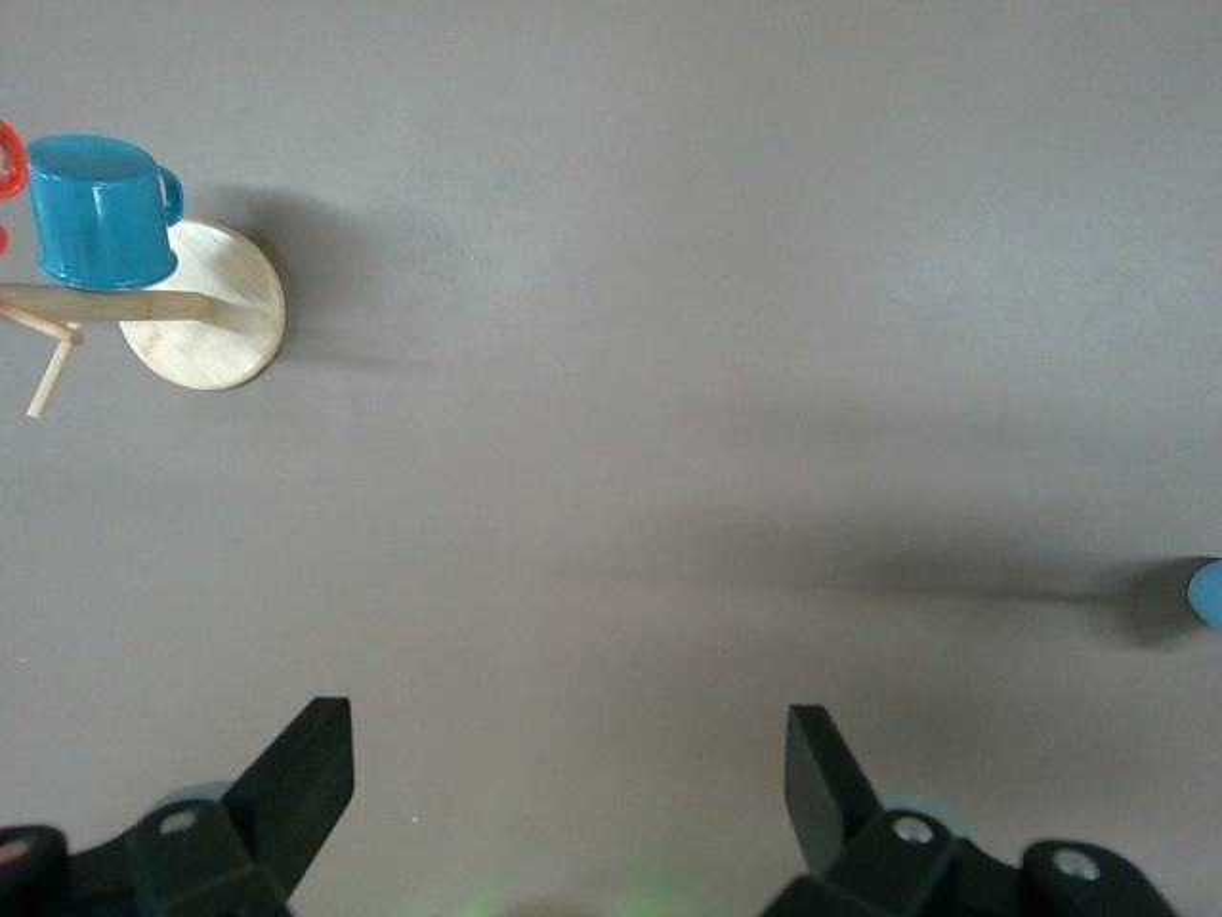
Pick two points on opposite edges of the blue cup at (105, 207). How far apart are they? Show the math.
Actual span: about 9.0 cm
Endpoints: (105, 138), (105, 291)
Span in pixels = 291 - 138 = 153 px
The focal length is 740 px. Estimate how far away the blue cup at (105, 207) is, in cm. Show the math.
Depth = focal length * actual span / span in pixels = 740 * 9.0 / 153 = 43.5 cm
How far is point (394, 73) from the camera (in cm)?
54.9
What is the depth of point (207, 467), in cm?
61.3
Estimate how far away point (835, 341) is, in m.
0.59
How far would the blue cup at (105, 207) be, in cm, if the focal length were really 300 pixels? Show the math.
Depth = focal length * actual span / span in pixels = 300 * 9.0 / 153 = 17.6 cm
